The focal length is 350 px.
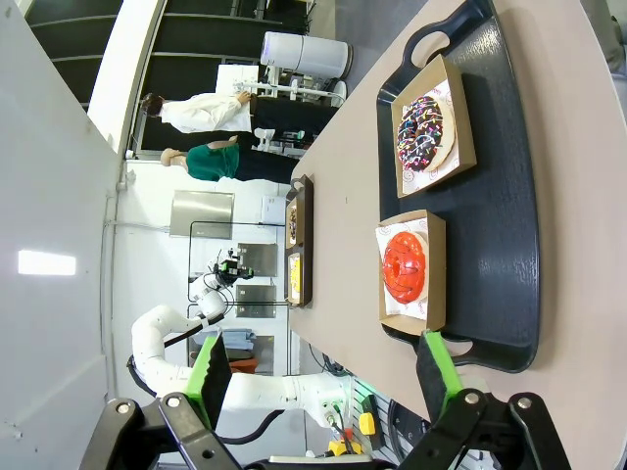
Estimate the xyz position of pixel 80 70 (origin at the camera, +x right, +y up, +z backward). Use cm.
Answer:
(-340.8, 253.1, -393.8)

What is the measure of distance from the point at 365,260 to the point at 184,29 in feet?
18.019

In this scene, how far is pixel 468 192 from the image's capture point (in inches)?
14.28

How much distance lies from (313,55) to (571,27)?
10.427 ft

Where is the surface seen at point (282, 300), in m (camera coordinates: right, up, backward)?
(-0.414, -0.734, -4.551)

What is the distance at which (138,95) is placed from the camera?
433.1 centimetres

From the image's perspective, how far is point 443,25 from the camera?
0.360m

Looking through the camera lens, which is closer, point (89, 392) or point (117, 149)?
point (89, 392)

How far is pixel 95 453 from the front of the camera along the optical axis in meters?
0.065

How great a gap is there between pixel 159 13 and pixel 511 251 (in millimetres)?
6034

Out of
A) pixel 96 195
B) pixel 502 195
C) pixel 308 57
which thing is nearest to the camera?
pixel 502 195

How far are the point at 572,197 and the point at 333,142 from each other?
26.57 inches

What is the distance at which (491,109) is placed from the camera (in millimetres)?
322

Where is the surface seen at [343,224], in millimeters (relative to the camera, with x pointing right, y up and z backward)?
(62, 40, -758)

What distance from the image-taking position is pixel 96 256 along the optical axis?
3603 millimetres

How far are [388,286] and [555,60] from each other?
13.34 inches

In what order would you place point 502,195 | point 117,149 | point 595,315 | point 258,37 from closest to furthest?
point 595,315, point 502,195, point 117,149, point 258,37

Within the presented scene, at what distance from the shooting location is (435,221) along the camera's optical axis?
389 mm

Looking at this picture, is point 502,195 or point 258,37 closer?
point 502,195

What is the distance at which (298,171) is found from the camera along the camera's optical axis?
1.212 meters

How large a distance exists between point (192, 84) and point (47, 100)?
2.643 m

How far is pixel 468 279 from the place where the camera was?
0.358 meters

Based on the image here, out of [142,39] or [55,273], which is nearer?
[55,273]
